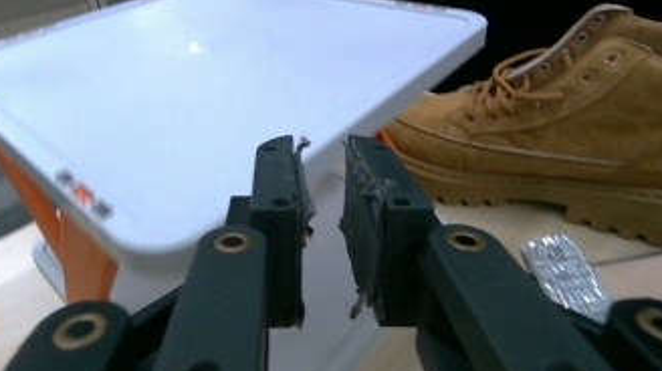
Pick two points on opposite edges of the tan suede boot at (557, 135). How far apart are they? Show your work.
Real size ≈ 14.3 cm
Opposite edges: (545, 200), (581, 18)
Apparent size = sqrt((581 - 545)^2 + (200 - 18)^2) = 186 px
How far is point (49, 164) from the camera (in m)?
0.161
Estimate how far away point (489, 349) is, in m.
0.050
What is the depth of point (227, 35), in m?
0.270
